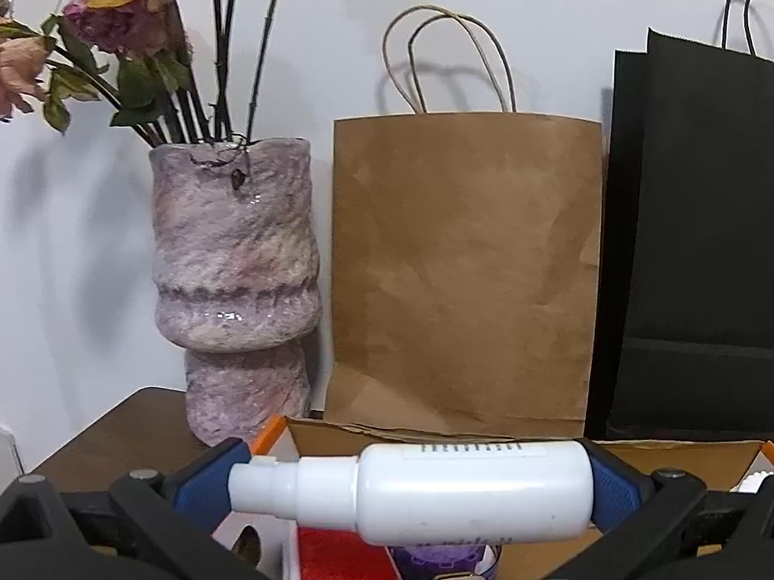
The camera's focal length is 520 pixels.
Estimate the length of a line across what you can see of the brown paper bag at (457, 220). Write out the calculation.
True size ≈ 20.0 cm
Endpoints: (332, 215), (600, 226)
Apparent size = √((600 - 332)² + (226 - 215)²) = 268 px
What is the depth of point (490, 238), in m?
0.348
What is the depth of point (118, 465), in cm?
35.0
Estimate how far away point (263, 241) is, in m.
0.335
